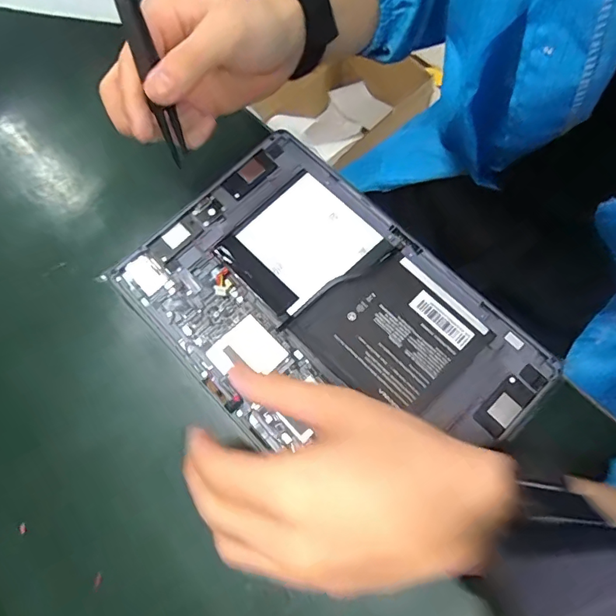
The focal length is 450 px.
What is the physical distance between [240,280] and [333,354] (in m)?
0.081

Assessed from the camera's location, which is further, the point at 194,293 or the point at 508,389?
the point at 194,293

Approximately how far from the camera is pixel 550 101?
25.6cm

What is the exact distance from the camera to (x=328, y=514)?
18.5cm

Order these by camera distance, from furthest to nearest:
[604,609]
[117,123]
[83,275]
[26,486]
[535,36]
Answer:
1. [83,275]
2. [26,486]
3. [117,123]
4. [535,36]
5. [604,609]

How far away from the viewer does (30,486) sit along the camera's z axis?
30.9 centimetres

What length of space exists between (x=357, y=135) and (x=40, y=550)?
1007mm

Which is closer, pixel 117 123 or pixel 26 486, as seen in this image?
pixel 117 123

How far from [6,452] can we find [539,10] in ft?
1.371

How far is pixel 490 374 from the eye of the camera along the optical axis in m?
0.284

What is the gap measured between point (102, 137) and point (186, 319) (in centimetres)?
20.3

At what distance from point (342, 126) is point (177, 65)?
0.898m

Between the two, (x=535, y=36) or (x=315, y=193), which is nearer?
(x=535, y=36)

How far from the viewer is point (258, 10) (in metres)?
0.281

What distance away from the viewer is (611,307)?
1.206 ft

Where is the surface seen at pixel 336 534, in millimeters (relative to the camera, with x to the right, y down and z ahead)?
(12, 92, 184)

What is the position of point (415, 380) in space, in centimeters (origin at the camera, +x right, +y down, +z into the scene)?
(6.7, 4.5, 28.3)

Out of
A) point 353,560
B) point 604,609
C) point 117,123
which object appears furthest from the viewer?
point 117,123

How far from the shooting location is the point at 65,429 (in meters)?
0.321

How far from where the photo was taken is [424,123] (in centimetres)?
45.7

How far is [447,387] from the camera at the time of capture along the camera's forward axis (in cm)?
28.4

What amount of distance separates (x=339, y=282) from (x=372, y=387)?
7.2 centimetres

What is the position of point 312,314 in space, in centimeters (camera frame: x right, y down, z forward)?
(0.3, 0.4, 30.0)
